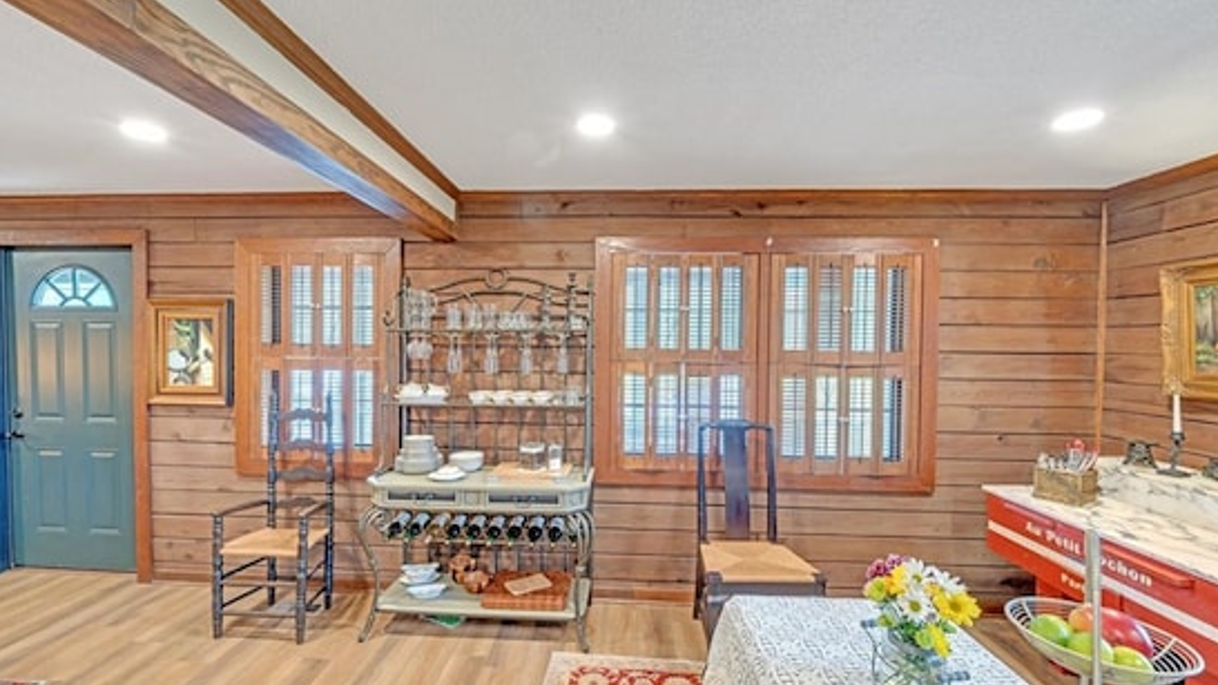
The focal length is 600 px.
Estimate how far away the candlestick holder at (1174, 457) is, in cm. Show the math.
Endpoints: (1173, 431), (1173, 477)
True span ≈ 20.2 cm
Span in the image = 477 - 431 = 46 px
Distance from the camera = focal length × true span / span in the image = 600 × 20.2 / 46 = 263.5 cm
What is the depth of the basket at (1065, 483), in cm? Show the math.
Endpoints: (1031, 485), (1099, 488)
True span ≈ 31.1 cm
Span in the image = √((1099 - 1031)² + (488 - 485)²) = 68 px
Distance from the camera = focal length × true span / span in the image = 600 × 31.1 / 68 = 274.4 cm
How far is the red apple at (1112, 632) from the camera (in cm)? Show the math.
Endpoints: (1069, 612), (1154, 643)
True span ≈ 17.1 cm
Span in the image = √((1154 - 1069)² + (643 - 612)²) = 90 px
Distance from the camera = focal length × true span / span in the image = 600 × 17.1 / 90 = 114.0 cm
